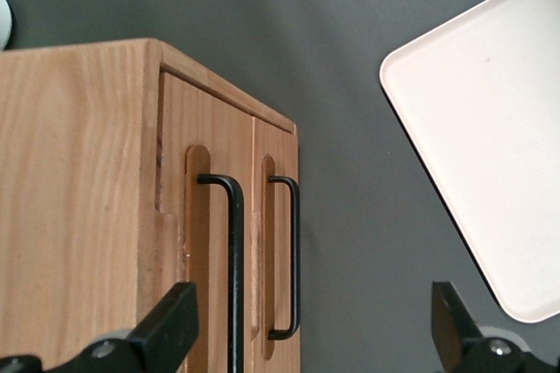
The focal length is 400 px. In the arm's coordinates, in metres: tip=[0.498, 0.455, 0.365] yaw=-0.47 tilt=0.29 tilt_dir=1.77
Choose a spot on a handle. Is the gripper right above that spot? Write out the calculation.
Handle: pixel (235, 193)
Going straight down, the gripper lands at: (383, 219)
Gap right in the picture ≈ -0.080 m
Gap up in the picture ≈ 0.038 m
Picture right, in the arm's axes = (cos(yaw), sin(yaw)) = (cos(-0.47), sin(-0.47)) = (0.892, -0.453)
Picture up, in the arm's axes = (-sin(yaw), cos(yaw)) = (0.453, 0.892)
Move = gap right · picture right + gap up · picture up = -0.080 · (0.892, -0.453) + 0.038 · (0.453, 0.892) = (-0.054, 0.070) m
Goal = tip + move = (0.498, 0.455) + (-0.054, 0.070) = (0.444, 0.525) m
Length of the move = √((-0.054)² + 0.070²) = 0.088 m
Lined up (within 0.02 m)? 0.088 ≥ 0.02, so no
